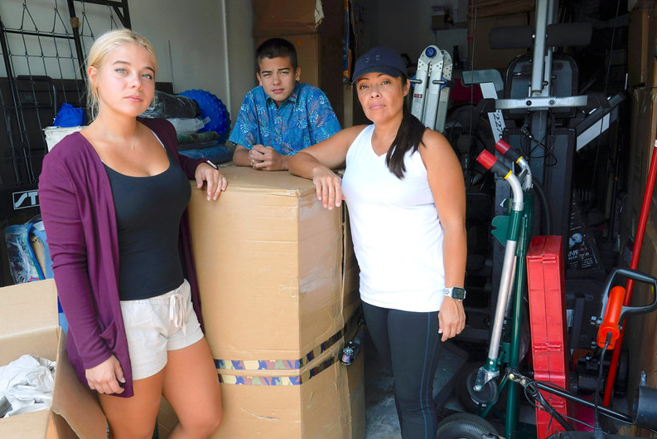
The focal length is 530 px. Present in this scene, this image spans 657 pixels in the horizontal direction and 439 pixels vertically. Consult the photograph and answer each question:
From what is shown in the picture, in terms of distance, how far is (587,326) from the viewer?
7.95 ft

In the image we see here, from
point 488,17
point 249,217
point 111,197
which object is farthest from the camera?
point 488,17

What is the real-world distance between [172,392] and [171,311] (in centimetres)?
28

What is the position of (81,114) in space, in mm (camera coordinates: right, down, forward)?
(-1069, -456, 2294)

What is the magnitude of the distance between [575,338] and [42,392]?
7.02 feet

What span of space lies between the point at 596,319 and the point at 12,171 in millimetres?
2447

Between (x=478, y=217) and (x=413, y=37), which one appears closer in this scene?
(x=478, y=217)

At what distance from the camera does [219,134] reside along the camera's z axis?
9.56ft

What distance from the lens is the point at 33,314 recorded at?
1717 mm

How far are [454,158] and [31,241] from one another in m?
1.80

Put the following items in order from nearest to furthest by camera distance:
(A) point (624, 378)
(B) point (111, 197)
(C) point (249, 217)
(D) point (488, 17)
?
(B) point (111, 197), (C) point (249, 217), (A) point (624, 378), (D) point (488, 17)

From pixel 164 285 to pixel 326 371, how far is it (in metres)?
0.66

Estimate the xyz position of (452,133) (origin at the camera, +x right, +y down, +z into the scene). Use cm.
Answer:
(100, -69, 420)

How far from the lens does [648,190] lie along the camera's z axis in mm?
2034

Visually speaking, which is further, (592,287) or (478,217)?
(478,217)

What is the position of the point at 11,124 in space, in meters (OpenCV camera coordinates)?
(-1.40, -0.42, 2.35)

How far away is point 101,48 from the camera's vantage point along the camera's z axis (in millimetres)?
1349

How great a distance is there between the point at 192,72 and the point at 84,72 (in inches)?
37.0

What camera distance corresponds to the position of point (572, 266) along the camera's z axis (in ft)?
9.09

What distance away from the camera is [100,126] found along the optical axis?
54.7 inches

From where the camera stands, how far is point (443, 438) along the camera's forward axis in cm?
188

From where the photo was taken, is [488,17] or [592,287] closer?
[592,287]

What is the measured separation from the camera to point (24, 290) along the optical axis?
1.82 metres
